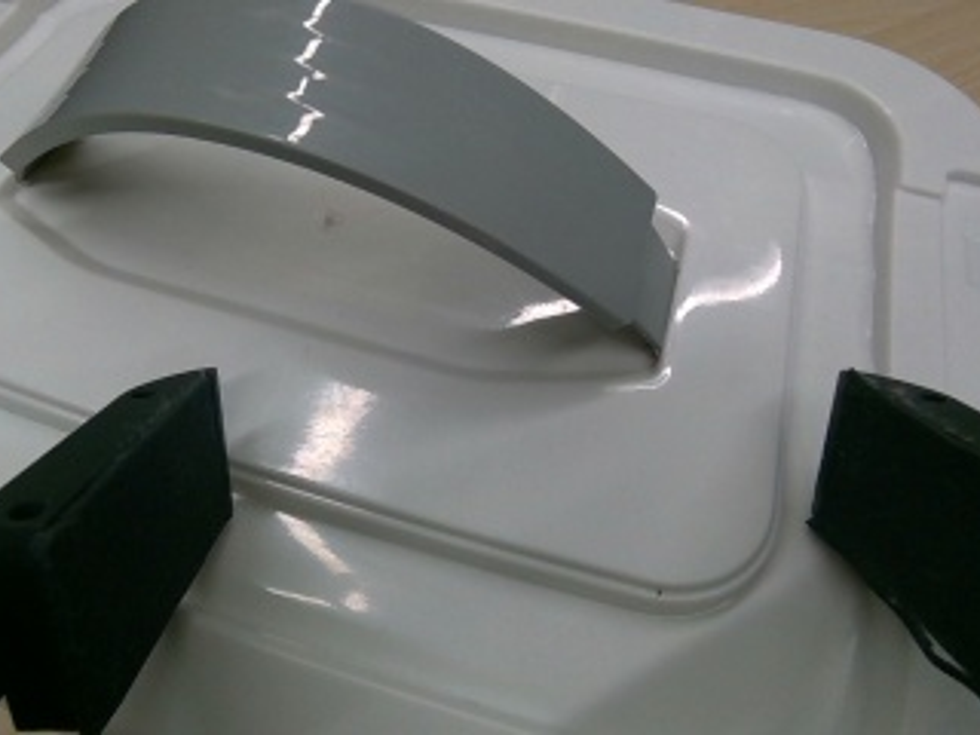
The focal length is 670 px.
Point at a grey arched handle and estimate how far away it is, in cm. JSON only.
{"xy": [320, 84], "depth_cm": 9.3}
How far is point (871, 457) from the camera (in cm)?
9.0
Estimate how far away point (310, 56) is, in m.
0.094
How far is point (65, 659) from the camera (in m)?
0.066
